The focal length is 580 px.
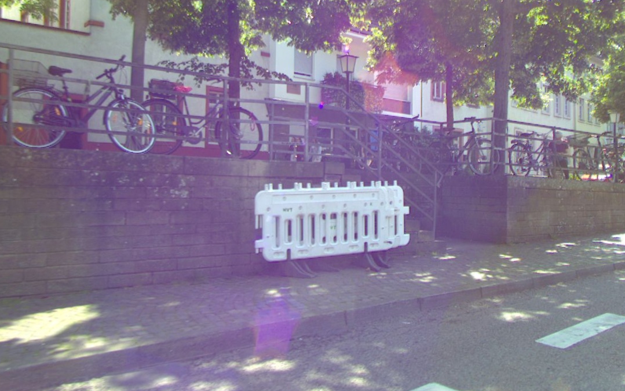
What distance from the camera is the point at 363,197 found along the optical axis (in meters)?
7.63

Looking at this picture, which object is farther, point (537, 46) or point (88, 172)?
point (537, 46)

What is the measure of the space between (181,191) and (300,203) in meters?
1.46

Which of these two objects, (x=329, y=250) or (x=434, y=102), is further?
(x=434, y=102)

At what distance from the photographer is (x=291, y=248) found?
7.04 m

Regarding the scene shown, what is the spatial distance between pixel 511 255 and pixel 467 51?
25.5ft

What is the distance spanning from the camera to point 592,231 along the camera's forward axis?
11.9 m

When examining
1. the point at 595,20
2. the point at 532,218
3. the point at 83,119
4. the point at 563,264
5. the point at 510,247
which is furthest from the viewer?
the point at 595,20

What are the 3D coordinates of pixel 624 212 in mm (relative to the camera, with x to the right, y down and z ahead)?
(6706, 324, 12702)

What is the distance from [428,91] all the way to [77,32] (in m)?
17.6

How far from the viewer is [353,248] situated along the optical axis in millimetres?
7571

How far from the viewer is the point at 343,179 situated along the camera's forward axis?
8.08 m

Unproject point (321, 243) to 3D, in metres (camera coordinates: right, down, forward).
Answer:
(0.10, 0.57, 7.31)

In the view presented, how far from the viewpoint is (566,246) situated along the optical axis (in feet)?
32.2

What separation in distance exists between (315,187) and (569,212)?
258 inches

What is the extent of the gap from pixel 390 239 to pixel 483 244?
9.30 ft

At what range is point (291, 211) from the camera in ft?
23.1

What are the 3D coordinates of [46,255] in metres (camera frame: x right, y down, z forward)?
(-2.71, 0.58, 5.79)

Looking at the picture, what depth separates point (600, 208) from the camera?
12210 mm

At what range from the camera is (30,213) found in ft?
18.7

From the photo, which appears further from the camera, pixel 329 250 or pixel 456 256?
pixel 456 256

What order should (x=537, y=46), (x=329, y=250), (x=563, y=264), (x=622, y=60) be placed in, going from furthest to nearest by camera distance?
(x=622, y=60)
(x=537, y=46)
(x=563, y=264)
(x=329, y=250)

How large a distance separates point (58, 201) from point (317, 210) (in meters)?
3.04
